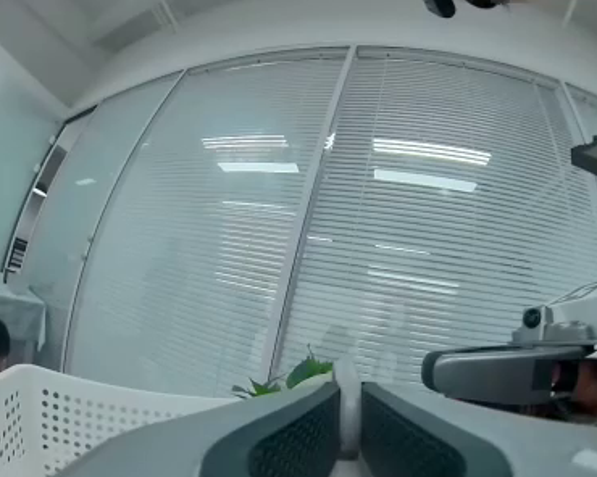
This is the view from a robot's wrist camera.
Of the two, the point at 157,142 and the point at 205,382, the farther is the point at 157,142.
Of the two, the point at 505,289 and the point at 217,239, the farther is the point at 217,239.
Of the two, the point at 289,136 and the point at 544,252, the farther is the point at 289,136.
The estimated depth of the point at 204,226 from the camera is 35 inches.
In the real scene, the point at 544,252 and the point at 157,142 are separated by 67 inches, point to point.
